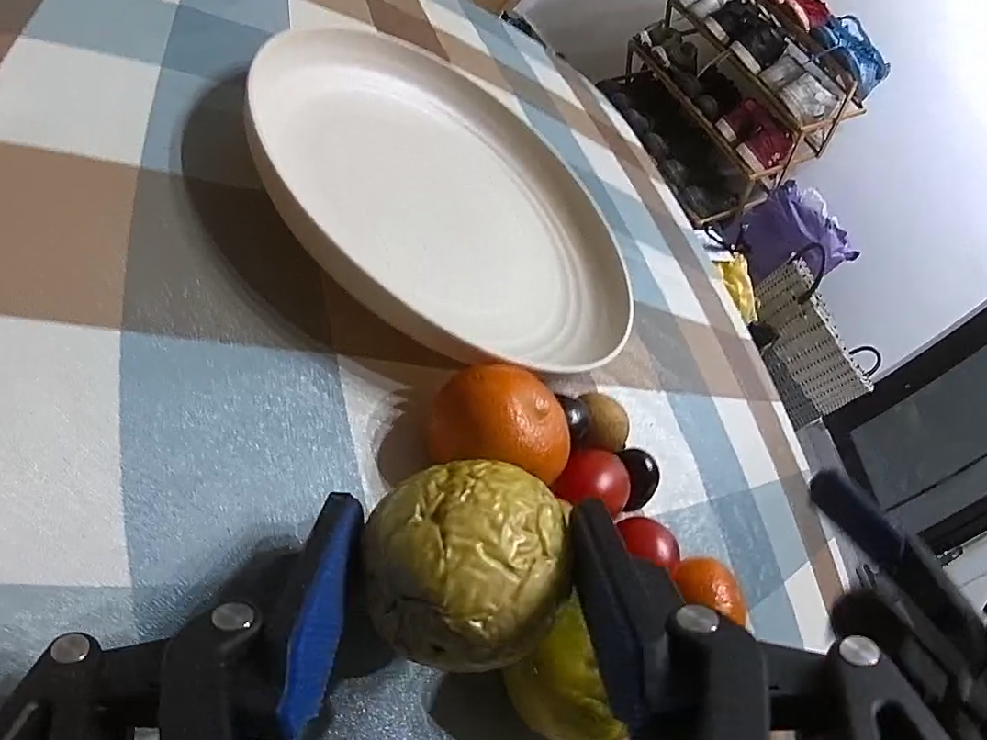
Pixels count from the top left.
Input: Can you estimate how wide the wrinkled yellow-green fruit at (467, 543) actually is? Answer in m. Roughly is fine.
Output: The wrinkled yellow-green fruit at (467, 543): about 0.04 metres.
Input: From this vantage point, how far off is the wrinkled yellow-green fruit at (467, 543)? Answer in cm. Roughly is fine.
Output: It's about 10 centimetres away.
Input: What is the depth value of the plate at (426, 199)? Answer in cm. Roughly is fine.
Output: About 23 centimetres from the camera.
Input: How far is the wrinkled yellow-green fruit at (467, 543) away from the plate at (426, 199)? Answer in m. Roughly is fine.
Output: About 0.17 metres.
